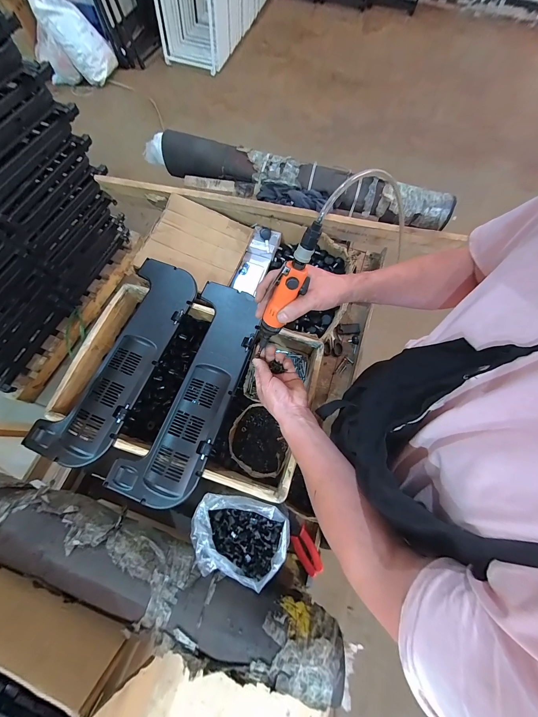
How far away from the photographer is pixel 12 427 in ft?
3.464

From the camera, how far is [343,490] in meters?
0.408

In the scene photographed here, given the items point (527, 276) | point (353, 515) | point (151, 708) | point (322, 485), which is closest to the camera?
point (527, 276)

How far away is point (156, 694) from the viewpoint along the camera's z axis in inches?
24.30

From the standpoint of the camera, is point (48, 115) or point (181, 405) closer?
point (181, 405)

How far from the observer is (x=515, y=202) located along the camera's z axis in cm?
178.5

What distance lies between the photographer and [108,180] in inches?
29.60

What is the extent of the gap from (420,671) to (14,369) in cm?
174.1

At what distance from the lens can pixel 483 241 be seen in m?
0.357

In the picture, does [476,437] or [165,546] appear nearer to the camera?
[476,437]

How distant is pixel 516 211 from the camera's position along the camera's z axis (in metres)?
0.315

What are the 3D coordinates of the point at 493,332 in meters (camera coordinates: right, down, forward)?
(0.220, -0.029, 0.272)

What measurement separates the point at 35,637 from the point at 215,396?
1.374 feet

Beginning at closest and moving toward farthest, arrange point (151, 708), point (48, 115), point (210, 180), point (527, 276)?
1. point (527, 276)
2. point (151, 708)
3. point (210, 180)
4. point (48, 115)

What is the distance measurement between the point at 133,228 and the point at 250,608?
6.927 feet

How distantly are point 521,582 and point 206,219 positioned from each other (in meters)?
0.871

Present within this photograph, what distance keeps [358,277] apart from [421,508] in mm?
325

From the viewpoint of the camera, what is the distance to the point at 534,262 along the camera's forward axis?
9.80 inches

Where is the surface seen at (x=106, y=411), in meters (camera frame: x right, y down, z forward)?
(-0.328, 0.099, 0.551)

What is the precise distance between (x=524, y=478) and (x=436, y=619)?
14.0 cm

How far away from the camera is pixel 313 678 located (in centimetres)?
47.2

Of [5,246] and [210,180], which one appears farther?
[5,246]

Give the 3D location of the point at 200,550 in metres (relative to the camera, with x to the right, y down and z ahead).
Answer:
(-0.126, 0.336, 0.521)
